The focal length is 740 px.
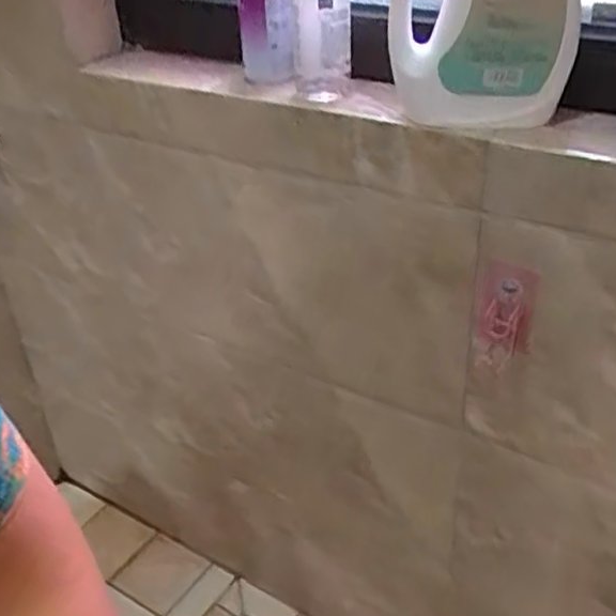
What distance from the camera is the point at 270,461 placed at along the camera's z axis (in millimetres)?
1202

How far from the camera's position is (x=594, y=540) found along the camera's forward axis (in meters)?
0.894

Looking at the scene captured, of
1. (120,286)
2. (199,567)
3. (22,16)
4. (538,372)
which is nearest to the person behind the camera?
(538,372)

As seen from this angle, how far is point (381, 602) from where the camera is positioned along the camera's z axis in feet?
3.977

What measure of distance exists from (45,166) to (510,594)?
0.920 meters

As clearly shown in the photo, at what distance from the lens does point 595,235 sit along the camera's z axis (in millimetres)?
698

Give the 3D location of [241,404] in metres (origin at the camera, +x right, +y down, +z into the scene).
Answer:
(-0.105, 0.152, 1.163)

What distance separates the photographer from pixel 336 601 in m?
1.287

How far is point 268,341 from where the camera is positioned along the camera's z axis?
1037mm

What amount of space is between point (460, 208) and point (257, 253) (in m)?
0.295

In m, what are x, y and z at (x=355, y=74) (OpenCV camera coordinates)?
(0.055, -0.268, 0.850)

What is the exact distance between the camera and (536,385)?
819 millimetres

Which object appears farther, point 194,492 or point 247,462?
point 194,492

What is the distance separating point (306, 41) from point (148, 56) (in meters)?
0.275

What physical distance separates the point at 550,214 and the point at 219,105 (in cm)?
40.5

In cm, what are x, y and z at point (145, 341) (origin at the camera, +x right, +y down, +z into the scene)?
(-26.5, 5.5, 121.1)

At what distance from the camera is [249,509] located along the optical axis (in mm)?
1302

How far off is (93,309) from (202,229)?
357 millimetres

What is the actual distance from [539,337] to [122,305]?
0.682m

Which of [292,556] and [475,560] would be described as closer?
[475,560]

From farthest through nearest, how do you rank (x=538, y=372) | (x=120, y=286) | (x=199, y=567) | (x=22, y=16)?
1. (x=199, y=567)
2. (x=120, y=286)
3. (x=22, y=16)
4. (x=538, y=372)

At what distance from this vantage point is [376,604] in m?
1.219
